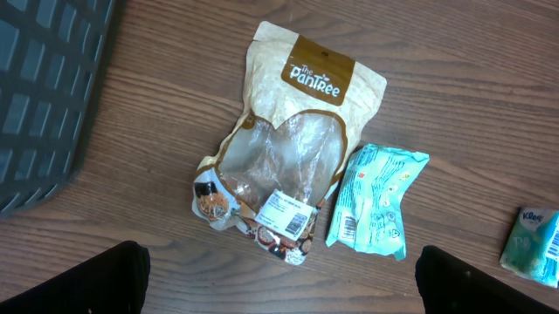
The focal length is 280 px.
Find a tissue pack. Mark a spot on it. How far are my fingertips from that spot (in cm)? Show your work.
Where the fingertips would meet: at (277, 258), depth ≈ 9.5 cm
Tissue pack: at (531, 246), depth ≈ 29.9 cm
Ahead = object depth - fingertip depth = 29.9 - 9.5 = 20.4 cm
Right of the fingertips ≈ 26.8 cm
Down from the fingertips ≈ 6.1 cm
Total distance = √(ahead² + right² + down²) = √(20.4² + 26.8² + 6.1²) = 34.2 cm
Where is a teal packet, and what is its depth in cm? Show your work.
Location: (376, 201)
Edges: (364, 252), (390, 148)
Size in pixels = √((390 - 364)² + (252 - 148)²) = 107 px
True size ≈ 11.2 cm
Distance = focal length · true size / size in pixels = 280 · 11.2 / 107 = 29.3 cm
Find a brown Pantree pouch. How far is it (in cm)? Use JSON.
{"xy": [297, 131], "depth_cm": 27.9}
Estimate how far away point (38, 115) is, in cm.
19.7
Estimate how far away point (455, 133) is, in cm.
33.0
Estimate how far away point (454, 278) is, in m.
0.076
